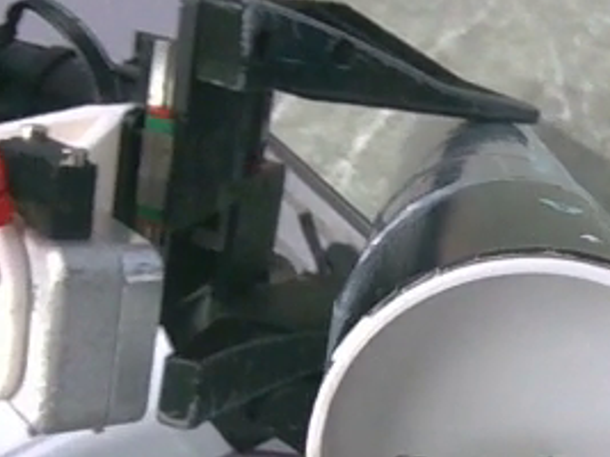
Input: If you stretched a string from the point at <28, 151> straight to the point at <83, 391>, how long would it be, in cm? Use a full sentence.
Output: A string stretched from the point at <28, 151> to the point at <83, 391> would measure 5 cm.
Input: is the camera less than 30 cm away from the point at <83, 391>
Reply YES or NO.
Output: YES
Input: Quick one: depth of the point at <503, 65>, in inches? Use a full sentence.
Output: The point at <503, 65> has a depth from the camera of 21 in.
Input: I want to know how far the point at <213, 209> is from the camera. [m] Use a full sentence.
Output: The camera sees the point at <213, 209> at a depth of 0.29 m.
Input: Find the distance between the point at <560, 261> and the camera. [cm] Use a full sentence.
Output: The depth of the point at <560, 261> is 13 cm.
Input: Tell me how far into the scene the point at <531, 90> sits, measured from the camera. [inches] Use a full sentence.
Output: Looking through the camera, the point at <531, 90> is about 21 in away.
